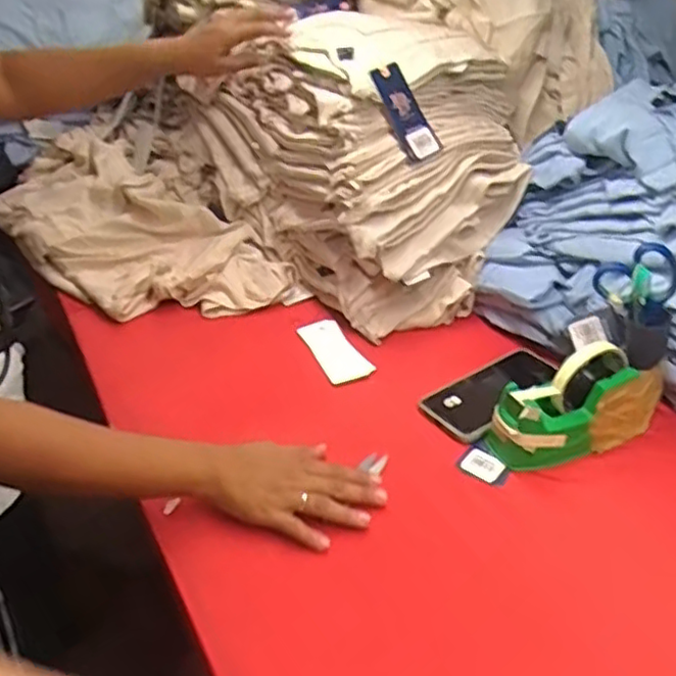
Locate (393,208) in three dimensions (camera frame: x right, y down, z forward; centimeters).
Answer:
(6.6, -15.4, 82.2)

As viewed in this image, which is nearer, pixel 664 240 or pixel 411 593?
pixel 411 593

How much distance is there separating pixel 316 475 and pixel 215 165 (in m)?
0.57

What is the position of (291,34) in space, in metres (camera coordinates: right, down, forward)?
(-0.063, -0.411, 0.935)

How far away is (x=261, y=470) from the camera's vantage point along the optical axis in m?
0.62

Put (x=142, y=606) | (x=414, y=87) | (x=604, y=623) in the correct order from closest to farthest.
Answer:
1. (x=604, y=623)
2. (x=414, y=87)
3. (x=142, y=606)

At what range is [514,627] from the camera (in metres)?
0.56

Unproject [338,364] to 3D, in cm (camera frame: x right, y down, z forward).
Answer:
(0.1, 3.1, 81.2)

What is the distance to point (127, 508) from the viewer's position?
4.767 ft

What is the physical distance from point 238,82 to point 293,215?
0.24 metres

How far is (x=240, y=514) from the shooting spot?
0.60 m

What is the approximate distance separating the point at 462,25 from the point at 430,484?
0.70 metres

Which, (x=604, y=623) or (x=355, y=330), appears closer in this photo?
(x=604, y=623)

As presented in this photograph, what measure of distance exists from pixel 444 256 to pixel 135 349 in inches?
15.98

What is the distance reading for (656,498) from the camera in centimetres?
64.1

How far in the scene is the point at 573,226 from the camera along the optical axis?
0.81 m

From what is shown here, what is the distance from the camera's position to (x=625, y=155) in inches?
29.97

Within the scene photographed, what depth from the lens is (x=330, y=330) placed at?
88.1 cm

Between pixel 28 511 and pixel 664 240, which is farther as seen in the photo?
pixel 28 511

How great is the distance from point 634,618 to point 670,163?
0.46 m

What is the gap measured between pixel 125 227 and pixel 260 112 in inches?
10.34

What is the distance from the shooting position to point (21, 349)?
808mm

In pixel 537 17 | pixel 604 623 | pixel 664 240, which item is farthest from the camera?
pixel 537 17
